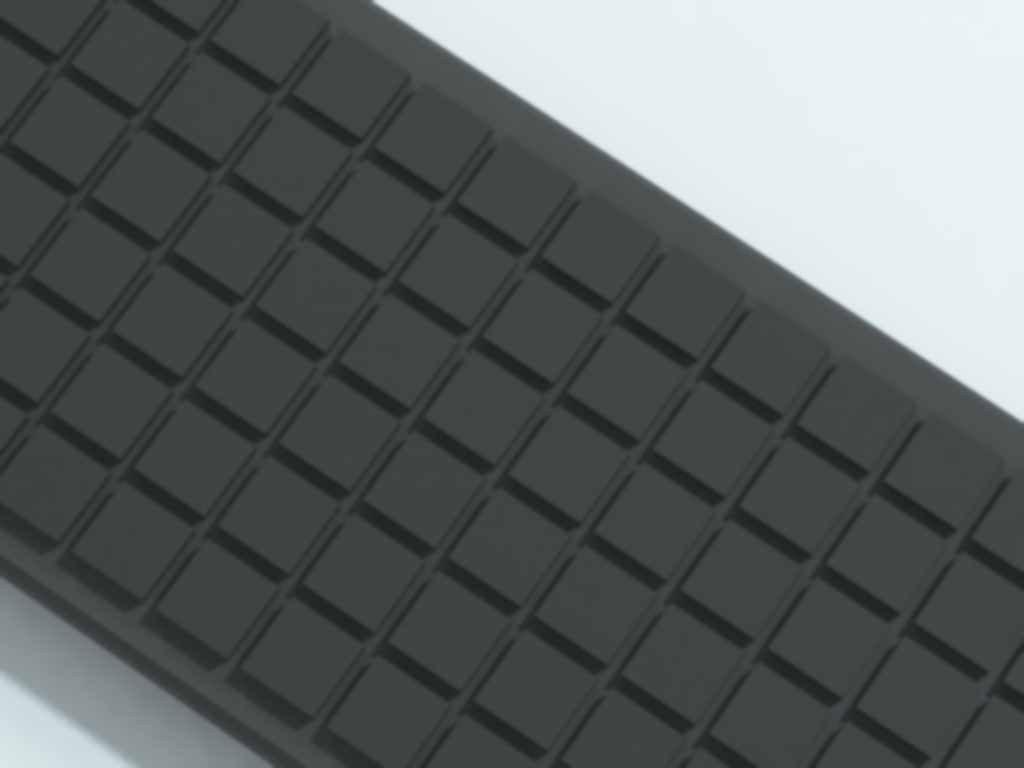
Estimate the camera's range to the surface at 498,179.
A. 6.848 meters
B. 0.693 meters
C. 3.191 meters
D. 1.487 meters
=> B.
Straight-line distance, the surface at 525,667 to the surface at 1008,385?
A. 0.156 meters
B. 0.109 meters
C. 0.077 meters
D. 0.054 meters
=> B.
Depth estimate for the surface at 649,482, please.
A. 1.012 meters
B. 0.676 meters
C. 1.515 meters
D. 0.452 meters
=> B.
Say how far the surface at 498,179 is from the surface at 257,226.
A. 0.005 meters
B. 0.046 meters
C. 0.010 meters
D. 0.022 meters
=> B.
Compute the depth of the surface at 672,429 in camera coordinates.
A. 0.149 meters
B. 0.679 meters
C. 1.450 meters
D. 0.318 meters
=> B.
